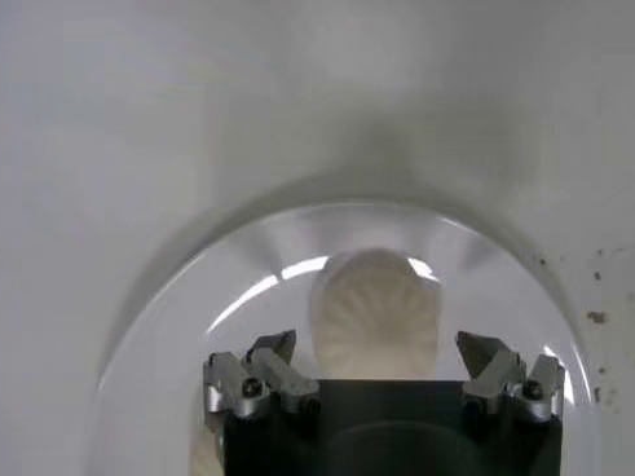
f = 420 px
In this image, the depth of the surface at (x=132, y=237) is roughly 274 mm.
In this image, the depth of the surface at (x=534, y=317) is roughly 267 mm.
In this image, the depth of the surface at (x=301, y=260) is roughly 268 mm.
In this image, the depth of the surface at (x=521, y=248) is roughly 283 mm.
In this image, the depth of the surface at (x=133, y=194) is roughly 275 mm.
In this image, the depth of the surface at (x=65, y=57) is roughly 276 mm.
